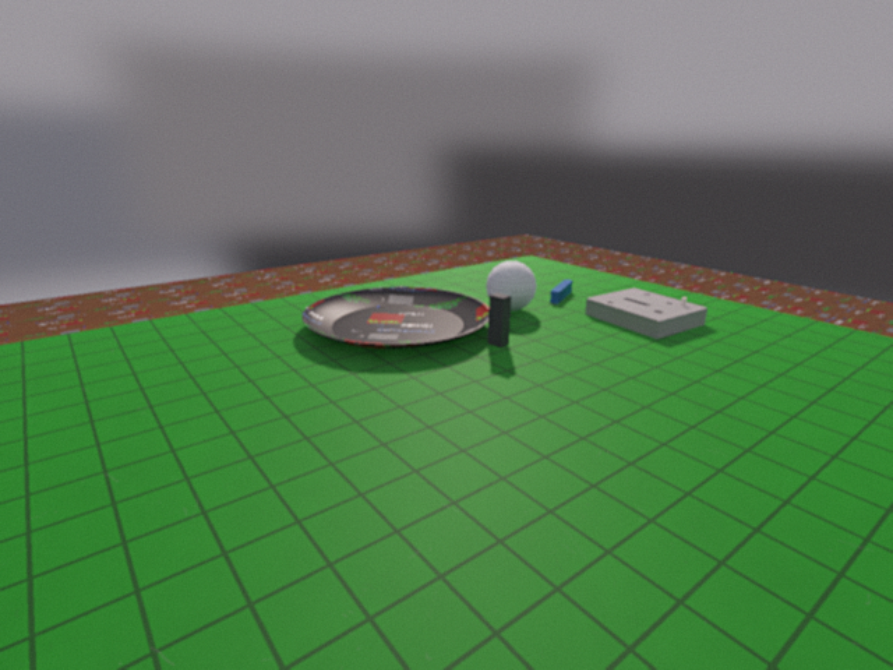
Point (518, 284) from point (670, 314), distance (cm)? 18.6
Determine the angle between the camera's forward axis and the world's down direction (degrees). 70
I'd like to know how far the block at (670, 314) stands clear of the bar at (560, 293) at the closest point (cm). 5.3
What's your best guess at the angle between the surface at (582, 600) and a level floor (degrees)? 0
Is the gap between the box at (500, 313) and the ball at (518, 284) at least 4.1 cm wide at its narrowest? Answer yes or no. yes
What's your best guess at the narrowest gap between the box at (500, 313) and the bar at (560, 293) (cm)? 18.0
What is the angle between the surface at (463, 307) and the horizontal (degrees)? 26
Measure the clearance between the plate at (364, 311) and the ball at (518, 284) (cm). 1.7
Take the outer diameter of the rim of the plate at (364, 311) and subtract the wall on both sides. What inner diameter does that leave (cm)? 22.3
